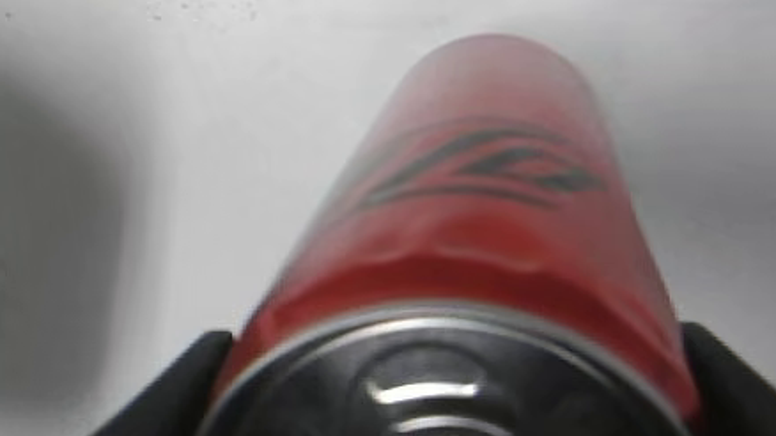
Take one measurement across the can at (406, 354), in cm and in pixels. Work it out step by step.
Physical size ≈ 4.8 cm
Endpoints: (231, 354), (682, 354)
Apparent size = 682 − 231 = 451 px
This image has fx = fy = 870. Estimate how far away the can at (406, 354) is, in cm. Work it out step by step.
Distance = focal length × physical size / apparent size = 870 × 4.8 / 451 = 9.3 cm
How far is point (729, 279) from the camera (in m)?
0.278
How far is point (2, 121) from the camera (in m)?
0.267
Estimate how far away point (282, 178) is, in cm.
27.1
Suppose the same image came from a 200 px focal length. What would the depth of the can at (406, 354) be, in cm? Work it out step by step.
Distance = focal length × physical size / apparent size = 200 × 4.8 / 451 = 2.1 cm
